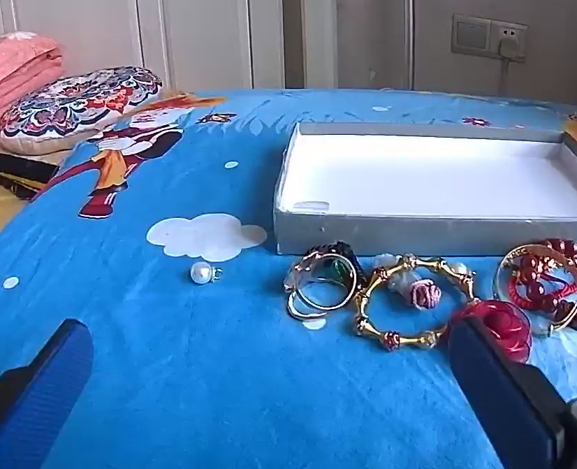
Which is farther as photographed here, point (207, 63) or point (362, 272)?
point (207, 63)

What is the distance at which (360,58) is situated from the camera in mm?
943

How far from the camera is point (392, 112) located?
21.24 inches

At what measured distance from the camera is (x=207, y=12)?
0.941 meters

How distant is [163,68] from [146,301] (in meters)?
0.968

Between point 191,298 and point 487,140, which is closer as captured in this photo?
point 191,298

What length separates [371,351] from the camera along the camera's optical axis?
219 millimetres

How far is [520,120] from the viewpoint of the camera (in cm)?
51.8

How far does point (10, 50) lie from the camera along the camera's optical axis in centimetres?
94.0

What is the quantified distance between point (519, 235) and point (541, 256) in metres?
0.022

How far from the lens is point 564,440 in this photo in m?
0.062

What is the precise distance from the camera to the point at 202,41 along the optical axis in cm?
98.6

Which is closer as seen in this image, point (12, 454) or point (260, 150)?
point (12, 454)

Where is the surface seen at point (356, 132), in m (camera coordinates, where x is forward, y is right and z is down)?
(0.417, 0.068, -0.101)

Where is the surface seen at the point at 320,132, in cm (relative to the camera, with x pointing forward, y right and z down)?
(42.1, 3.2, -10.1)

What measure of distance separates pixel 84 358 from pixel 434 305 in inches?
7.40

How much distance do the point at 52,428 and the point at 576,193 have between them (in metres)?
0.418

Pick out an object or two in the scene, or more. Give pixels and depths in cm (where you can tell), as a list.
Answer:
- cloth-covered table [204,413]: 19.0 cm
- pearl earring [202,273]: 26.6 cm
- wall socket [489,35]: 81.6 cm
- shallow grey box [455,225]: 26.7 cm
- gold bamboo bangle [412,302]
- patterned cushion [77,105]: 71.1 cm
